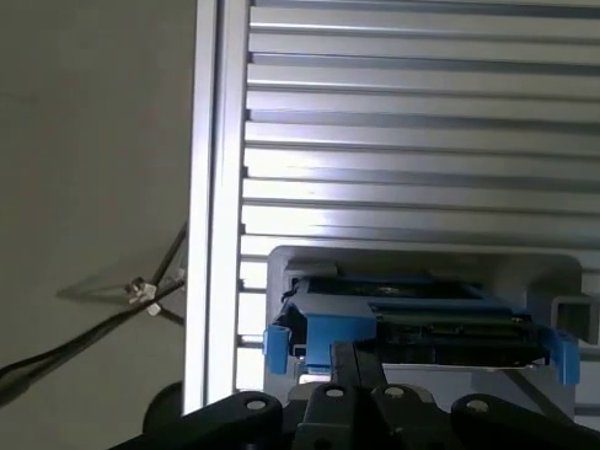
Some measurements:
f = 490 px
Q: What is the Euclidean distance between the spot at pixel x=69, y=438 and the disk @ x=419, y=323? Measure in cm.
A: 123.7
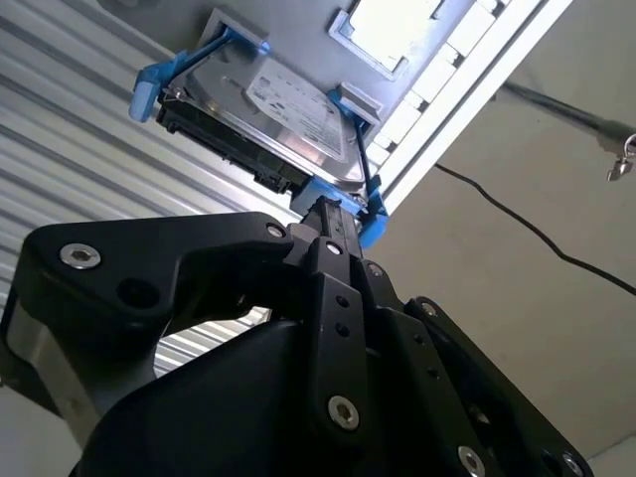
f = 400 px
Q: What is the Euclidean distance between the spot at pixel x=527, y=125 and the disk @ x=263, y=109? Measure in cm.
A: 116.6
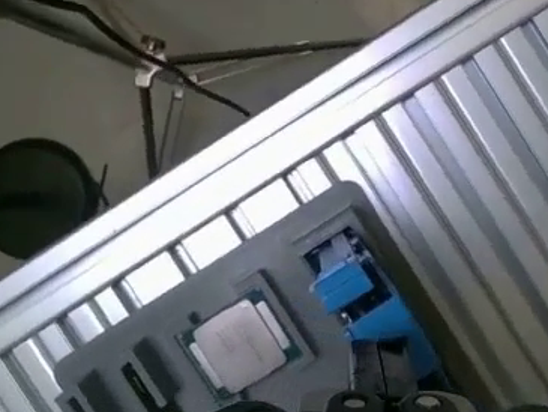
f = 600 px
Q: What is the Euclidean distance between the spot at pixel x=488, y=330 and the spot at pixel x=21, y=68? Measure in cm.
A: 110.4
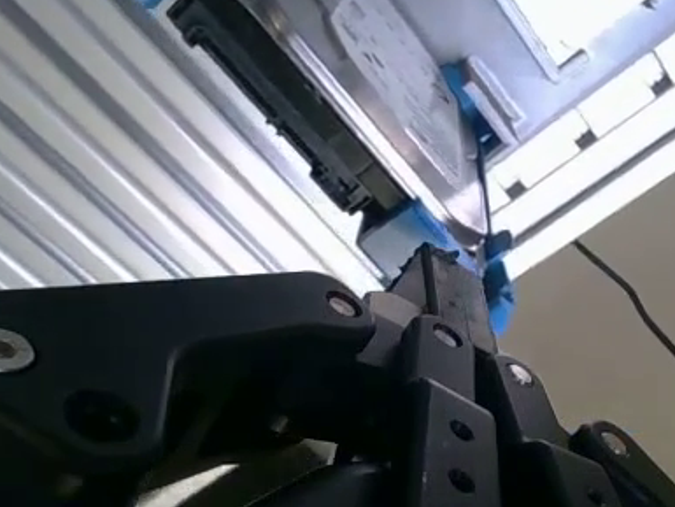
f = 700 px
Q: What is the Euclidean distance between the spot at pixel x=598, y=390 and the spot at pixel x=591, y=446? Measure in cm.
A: 140.7
